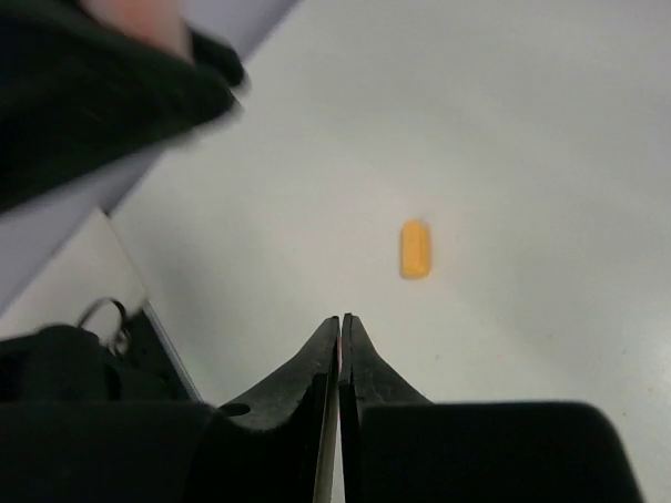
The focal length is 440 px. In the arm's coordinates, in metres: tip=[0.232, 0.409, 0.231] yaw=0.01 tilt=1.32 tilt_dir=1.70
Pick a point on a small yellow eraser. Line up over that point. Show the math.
Small yellow eraser: pixel (415, 232)
Where the gripper would land: (468, 398)
Error right in the picture ≈ -0.027 m
Error up in the picture ≈ 0.136 m
Picture right, in the arm's axes = (cos(yaw), sin(yaw)) = (cos(0.01), sin(0.01)) = (1.000, 0.010)
Picture up, in the arm's axes = (-sin(yaw), cos(yaw)) = (-0.010, 1.000)
Move = error right × picture right + error up × picture up = -0.027 × (1.000, 0.010) + 0.136 × (-0.010, 1.000) = (-0.028, 0.136) m
Target = tip + move = (0.232, 0.409) + (-0.028, 0.136) = (0.204, 0.545) m
Distance to move = √((-0.028)² + 0.136²) = 0.139 m
Lined up to begin with (within 0.02 m)? 0.139 ≥ 0.02, so no
